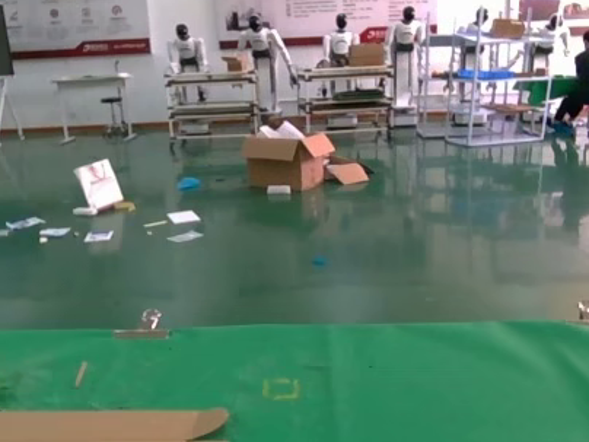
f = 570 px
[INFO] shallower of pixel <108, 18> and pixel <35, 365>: Pixel <35, 365>.
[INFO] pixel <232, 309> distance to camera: 273 cm.
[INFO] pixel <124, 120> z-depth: 735 cm.
